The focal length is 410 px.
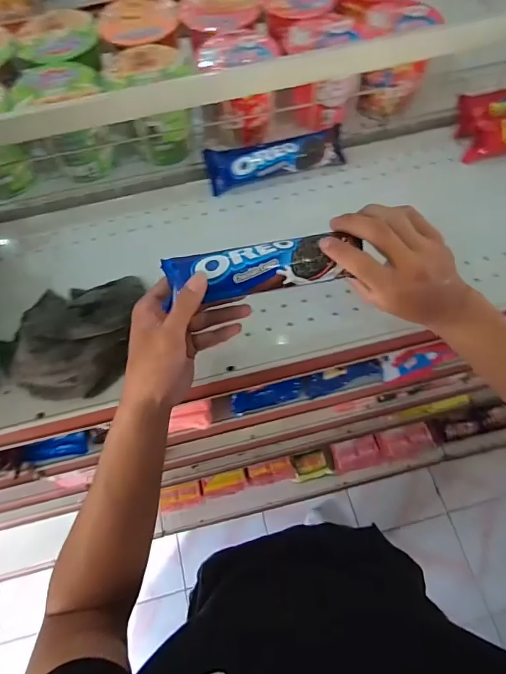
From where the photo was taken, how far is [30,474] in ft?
2.03

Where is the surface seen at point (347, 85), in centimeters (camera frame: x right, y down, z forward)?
(12.3, -32.8, 53.3)

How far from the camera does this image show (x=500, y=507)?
134.2 centimetres

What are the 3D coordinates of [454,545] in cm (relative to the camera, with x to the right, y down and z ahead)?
(64.6, 67.0, 131.1)

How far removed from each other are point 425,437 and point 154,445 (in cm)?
93.9

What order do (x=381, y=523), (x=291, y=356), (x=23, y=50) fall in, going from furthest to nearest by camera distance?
1. (x=381, y=523)
2. (x=23, y=50)
3. (x=291, y=356)

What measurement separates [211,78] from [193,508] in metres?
1.07

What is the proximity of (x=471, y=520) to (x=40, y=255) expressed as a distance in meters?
1.47

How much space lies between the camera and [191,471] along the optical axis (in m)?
1.02

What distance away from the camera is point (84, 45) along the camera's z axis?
529mm

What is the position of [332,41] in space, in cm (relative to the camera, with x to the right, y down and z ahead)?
(10.0, -37.2, 51.4)

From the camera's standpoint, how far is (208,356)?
0.46 m

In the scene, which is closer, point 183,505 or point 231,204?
point 231,204

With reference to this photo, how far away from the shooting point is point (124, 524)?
1.242 feet

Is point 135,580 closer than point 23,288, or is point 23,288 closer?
point 135,580

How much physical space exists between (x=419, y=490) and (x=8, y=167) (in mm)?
1439

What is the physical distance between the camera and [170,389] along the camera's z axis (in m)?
0.36

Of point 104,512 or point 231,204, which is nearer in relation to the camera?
point 104,512

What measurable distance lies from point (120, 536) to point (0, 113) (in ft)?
1.66

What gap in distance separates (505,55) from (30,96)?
2.087 feet

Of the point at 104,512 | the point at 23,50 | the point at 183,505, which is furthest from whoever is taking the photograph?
the point at 183,505

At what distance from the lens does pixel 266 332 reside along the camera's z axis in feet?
1.55

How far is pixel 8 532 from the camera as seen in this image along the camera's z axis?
4.848 ft
